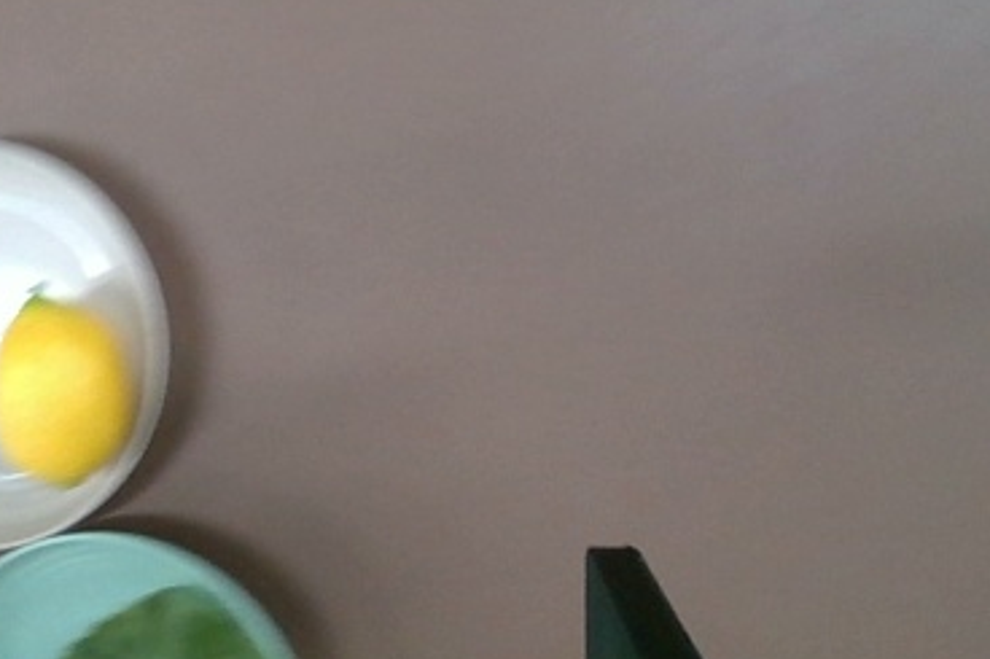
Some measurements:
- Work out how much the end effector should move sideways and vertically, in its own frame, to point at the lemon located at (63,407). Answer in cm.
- It's 11.3cm to the left and 7.1cm down in the gripper's frame.
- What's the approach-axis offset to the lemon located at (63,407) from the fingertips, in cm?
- About 28.5cm, forward only.
